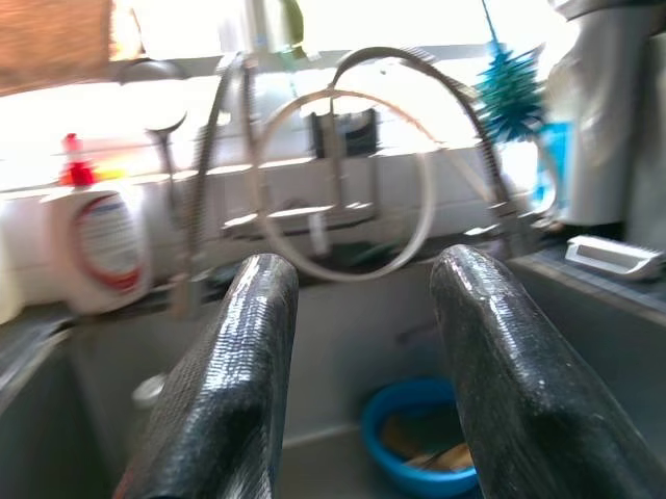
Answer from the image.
What's the depth to the point at (662,150) in meters? No need to be exact. Leave out the unit.
0.40
What's the distance to the point at (292,296) from the camera position in meters? No need to be exact. Leave out the unit.
0.09
is the point at (26,396) nearer to camera compared to the point at (269,21)
Reply YES or NO.
YES
Is the distance from the camera to the point at (582,53) greater than the distance to the point at (480,454)? Reply YES or NO.
YES
